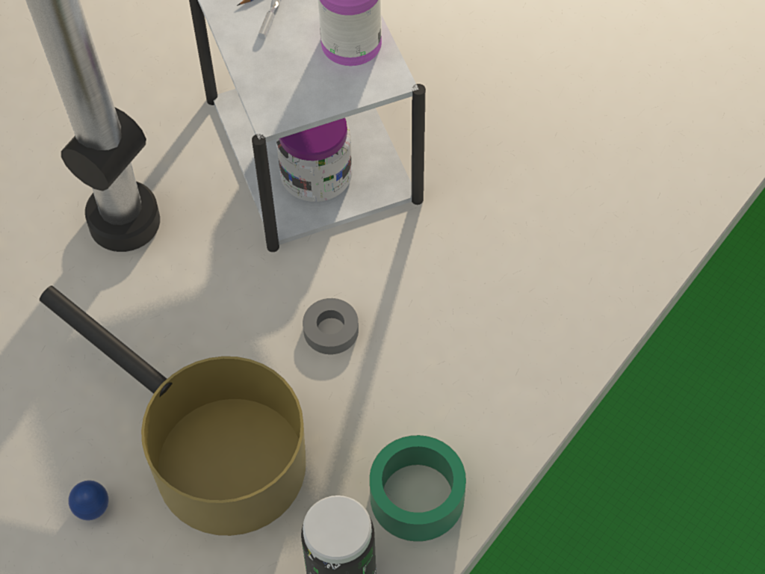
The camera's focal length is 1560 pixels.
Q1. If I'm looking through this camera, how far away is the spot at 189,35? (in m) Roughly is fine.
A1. I'd estimate 2.0 metres.

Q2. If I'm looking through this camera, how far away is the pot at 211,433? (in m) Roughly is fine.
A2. I'd estimate 1.7 metres.

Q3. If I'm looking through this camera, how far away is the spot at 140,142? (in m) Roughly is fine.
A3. I'd estimate 1.7 metres.

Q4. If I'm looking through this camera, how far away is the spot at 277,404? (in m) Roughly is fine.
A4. I'd estimate 1.7 metres.

